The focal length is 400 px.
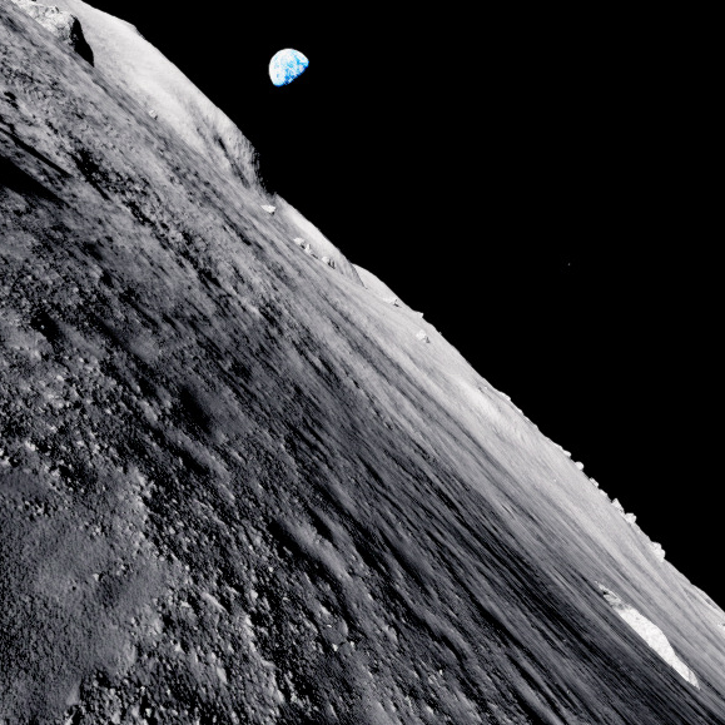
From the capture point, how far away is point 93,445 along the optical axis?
352cm

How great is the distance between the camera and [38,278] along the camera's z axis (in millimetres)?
5699

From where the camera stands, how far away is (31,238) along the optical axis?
273 inches

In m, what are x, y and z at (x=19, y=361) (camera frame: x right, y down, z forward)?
(-3.19, -0.01, 3.79)

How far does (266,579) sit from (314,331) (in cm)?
2414

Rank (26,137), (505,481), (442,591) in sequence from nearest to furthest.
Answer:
(442,591), (26,137), (505,481)

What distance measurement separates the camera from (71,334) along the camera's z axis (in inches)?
196

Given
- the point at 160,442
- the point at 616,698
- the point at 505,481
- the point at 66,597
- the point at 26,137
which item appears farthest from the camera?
the point at 505,481

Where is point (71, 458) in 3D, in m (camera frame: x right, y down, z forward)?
(-2.29, 0.76, 3.20)

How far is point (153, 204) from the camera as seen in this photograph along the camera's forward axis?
21.5 m

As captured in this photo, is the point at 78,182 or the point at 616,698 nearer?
the point at 616,698

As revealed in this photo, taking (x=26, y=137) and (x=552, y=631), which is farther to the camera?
(x=26, y=137)

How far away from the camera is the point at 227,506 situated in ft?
13.8

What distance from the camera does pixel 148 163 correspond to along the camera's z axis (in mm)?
32318

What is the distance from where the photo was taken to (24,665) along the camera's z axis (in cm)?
187

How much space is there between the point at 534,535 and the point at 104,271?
28307 mm

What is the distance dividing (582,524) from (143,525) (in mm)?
69943

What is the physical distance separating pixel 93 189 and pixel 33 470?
52.9 feet

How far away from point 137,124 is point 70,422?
6410 cm

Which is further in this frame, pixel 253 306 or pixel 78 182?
pixel 253 306

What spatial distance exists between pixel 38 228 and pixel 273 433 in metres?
5.90

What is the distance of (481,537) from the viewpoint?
14.0 metres

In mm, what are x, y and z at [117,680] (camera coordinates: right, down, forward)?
(-1266, 1644, 2085)
